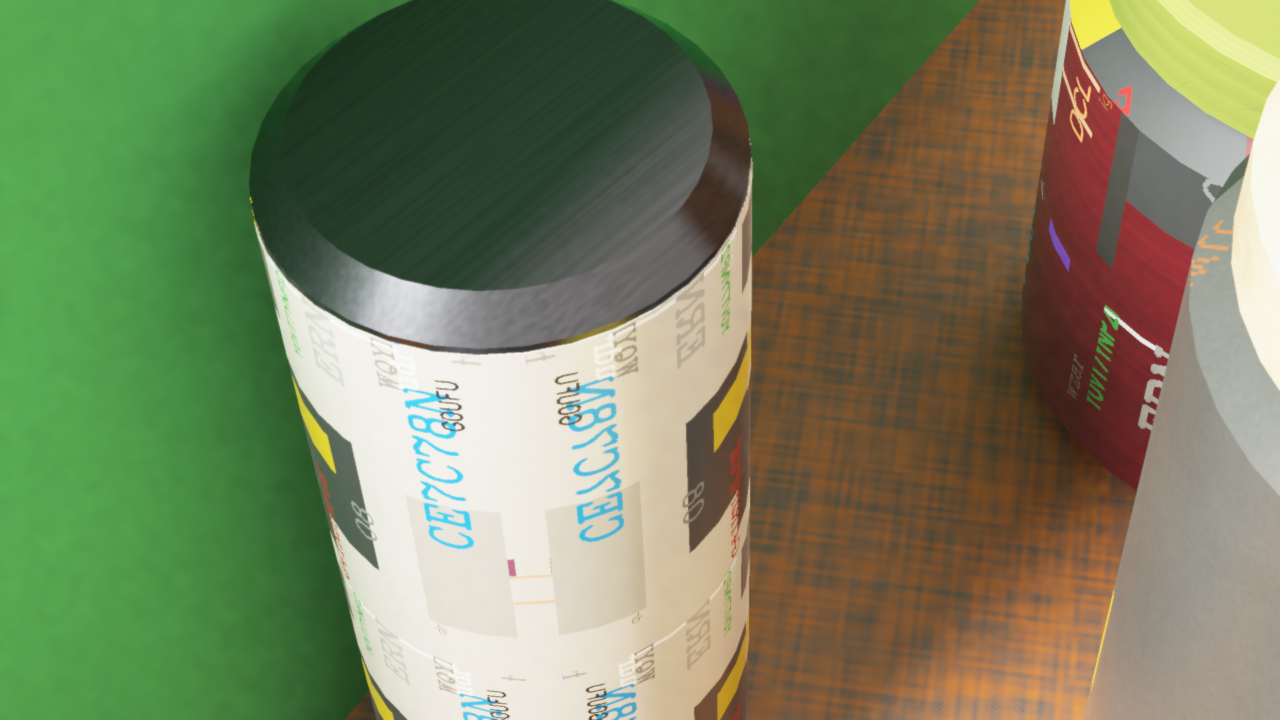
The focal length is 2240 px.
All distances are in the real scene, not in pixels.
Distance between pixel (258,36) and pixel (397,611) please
6.9 centimeters.
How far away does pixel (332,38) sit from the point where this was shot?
26.1 centimeters.
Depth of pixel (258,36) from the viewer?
24.8 centimeters.
